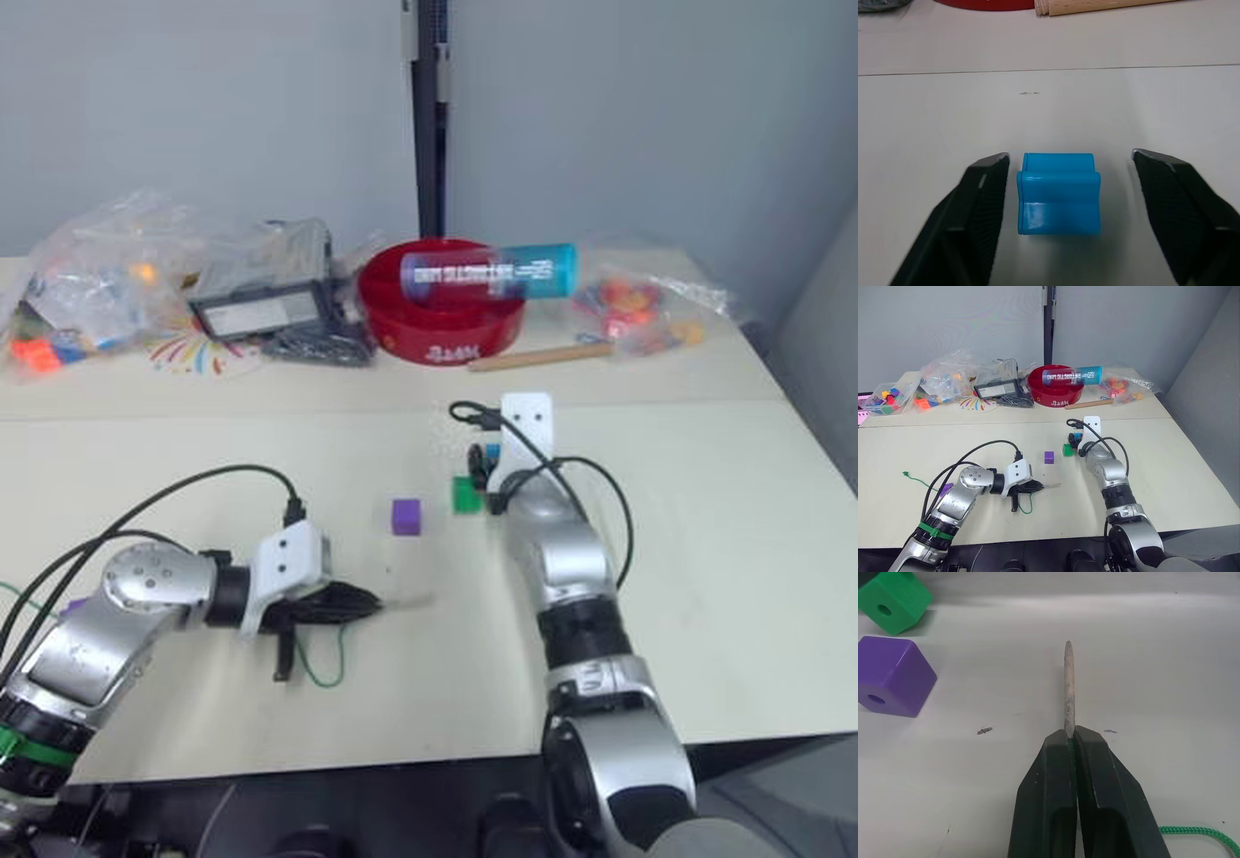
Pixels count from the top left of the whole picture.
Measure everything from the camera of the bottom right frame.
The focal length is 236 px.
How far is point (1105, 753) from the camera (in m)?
0.07
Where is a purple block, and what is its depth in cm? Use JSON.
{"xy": [894, 676], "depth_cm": 10.4}
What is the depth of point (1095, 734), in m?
0.09
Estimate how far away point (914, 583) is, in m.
0.14
